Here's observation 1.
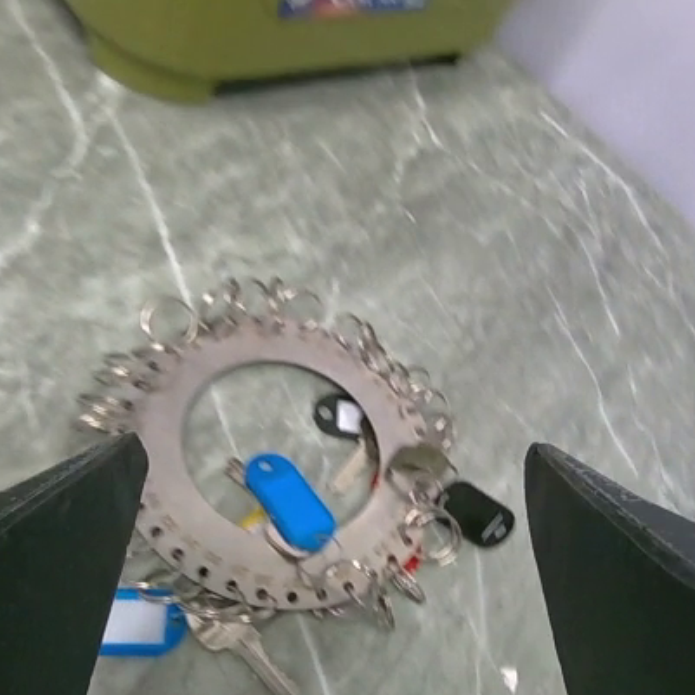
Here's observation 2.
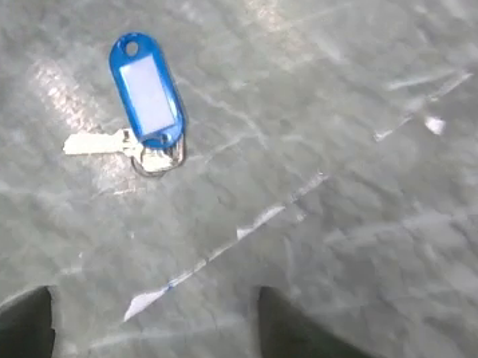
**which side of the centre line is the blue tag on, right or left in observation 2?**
Left.

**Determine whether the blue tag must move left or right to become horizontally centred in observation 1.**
Right.

